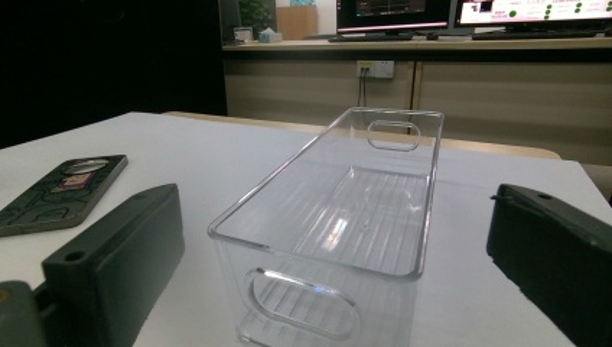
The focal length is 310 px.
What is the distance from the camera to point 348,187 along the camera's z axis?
33.3 cm

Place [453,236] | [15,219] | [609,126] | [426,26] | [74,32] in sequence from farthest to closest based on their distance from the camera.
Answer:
[426,26], [609,126], [74,32], [15,219], [453,236]

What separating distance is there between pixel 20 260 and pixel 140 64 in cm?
124.2

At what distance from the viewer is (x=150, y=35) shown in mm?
1318

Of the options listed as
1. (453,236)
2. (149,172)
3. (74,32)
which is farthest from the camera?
(74,32)

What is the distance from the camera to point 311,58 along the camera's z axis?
5.144 ft

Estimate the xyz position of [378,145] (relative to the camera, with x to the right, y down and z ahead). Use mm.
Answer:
(85, -32, 358)

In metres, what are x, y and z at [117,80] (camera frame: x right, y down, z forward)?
(-0.717, -0.357, 1.192)

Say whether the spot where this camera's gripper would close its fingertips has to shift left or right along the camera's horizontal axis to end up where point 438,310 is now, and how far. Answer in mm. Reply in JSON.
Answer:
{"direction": "right", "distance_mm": 72}

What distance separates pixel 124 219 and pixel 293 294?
153mm

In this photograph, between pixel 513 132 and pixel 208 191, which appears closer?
pixel 208 191

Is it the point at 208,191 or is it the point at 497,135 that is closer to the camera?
the point at 208,191

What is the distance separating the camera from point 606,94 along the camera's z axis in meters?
1.180

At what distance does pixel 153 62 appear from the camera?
4.414 ft

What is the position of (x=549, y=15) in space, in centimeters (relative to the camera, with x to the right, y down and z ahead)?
(108.3, -70.0, 137.7)

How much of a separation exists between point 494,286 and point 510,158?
24.2 centimetres

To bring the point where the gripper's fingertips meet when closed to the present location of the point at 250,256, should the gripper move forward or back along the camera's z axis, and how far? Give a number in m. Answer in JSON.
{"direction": "forward", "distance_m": 0.033}

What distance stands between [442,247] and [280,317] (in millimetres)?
139

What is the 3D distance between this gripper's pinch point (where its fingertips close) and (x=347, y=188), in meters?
0.222

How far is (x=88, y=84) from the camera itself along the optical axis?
109.2cm

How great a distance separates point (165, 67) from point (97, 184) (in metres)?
1.238

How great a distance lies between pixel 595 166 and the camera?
1298 millimetres

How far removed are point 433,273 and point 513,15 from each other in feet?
5.576

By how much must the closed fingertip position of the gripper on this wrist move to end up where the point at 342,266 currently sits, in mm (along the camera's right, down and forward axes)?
(7, 30, 16)

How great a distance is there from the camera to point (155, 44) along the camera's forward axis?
1345mm

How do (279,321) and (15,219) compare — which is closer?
(279,321)

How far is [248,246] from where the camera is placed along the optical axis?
0.469ft
